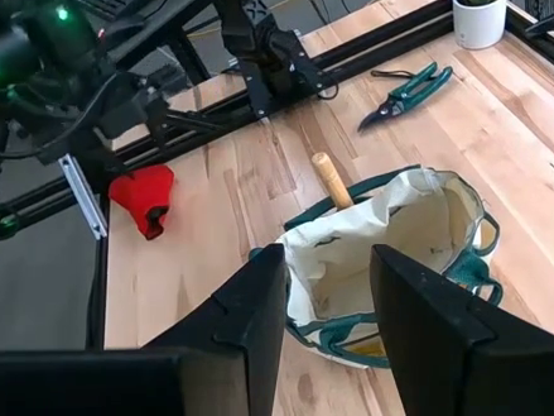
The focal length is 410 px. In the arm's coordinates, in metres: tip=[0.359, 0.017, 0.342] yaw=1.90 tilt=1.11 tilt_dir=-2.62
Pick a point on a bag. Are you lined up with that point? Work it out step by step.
Bag: at (427, 218)
Spot straight below the gripper: below the image
Error right in the image: about 0.026 m
Error up in the image: about 0.179 m
Image right, in the arm's axes = (cos(yaw), sin(yaw)) = (cos(1.90), sin(1.90)) = (-0.323, 0.946)
Image up, in the arm's axes = (-sin(yaw), cos(yaw)) = (-0.946, -0.323)
Move = error right * image right + error up * image up = 0.026 * (-0.323, 0.946) + 0.179 * (-0.946, -0.323) = (-0.178, -0.033) m
Target = tip + move = (0.359, 0.017) + (-0.178, -0.033) = (0.181, -0.016) m
Length of the move = sqrt((-0.178)^2 + (-0.033)^2) = 0.181 m
Lined up (within 0.02 m)? 0.181 >= 0.02, so no
